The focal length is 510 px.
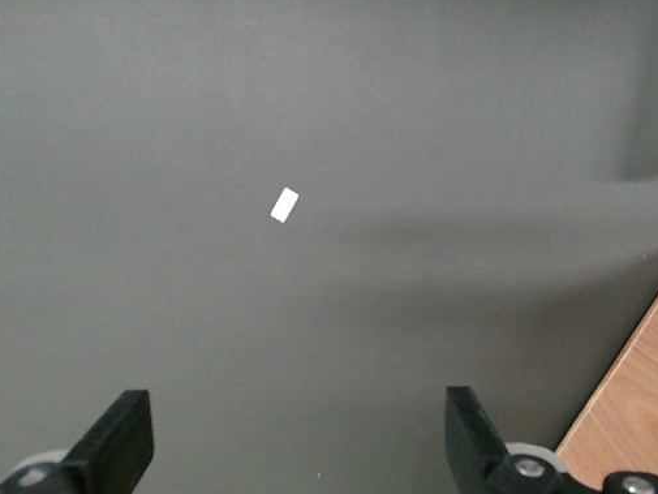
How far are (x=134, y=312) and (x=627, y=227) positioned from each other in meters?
0.575

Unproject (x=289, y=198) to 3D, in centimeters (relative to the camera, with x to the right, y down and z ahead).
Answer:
(-4.3, -5.4, 56.0)

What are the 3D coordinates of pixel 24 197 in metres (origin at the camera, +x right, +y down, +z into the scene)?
(-0.337, -0.055, 0.556)

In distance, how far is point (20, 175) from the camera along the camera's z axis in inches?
21.61

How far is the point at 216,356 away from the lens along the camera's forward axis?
2.029 feet

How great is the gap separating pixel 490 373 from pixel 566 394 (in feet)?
0.336

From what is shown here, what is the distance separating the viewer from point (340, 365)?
0.623 m

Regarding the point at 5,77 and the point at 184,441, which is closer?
the point at 5,77

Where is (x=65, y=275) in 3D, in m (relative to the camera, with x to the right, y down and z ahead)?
(-0.304, 0.033, 0.584)

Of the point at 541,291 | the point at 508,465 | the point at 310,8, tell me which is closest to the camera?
the point at 508,465

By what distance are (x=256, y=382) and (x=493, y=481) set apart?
0.561 metres

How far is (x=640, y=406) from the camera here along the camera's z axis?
555 millimetres

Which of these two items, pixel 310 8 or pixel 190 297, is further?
pixel 190 297

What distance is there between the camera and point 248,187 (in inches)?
21.88

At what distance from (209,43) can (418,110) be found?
0.228 meters

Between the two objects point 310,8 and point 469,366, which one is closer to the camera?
point 310,8

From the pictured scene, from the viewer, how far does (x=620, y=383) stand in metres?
0.592

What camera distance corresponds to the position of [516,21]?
0.502 meters

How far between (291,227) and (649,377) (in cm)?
42.9

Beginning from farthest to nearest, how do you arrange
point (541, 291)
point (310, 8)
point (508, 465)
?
point (541, 291)
point (310, 8)
point (508, 465)

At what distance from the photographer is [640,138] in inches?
21.01

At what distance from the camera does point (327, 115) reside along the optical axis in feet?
1.746

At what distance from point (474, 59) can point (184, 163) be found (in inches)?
12.86
